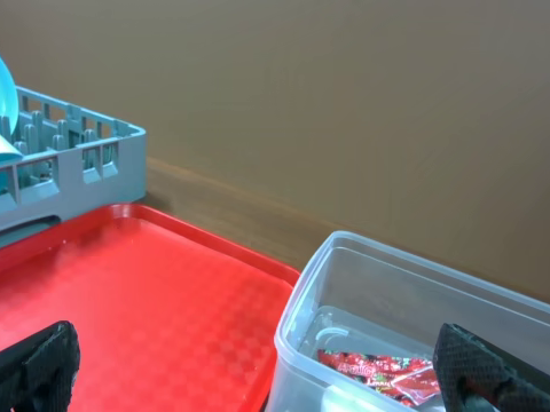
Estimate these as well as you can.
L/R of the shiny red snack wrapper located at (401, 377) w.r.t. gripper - Right.
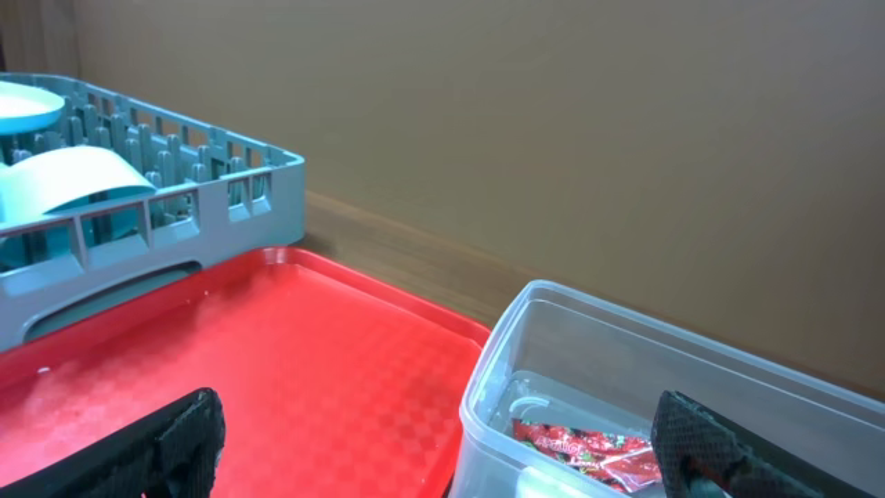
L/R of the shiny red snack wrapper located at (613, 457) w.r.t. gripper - Right.
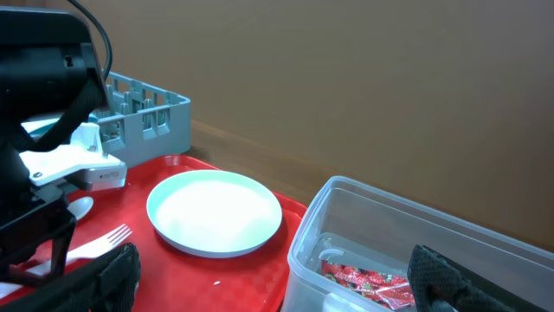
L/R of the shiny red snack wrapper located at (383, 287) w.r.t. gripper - Right.
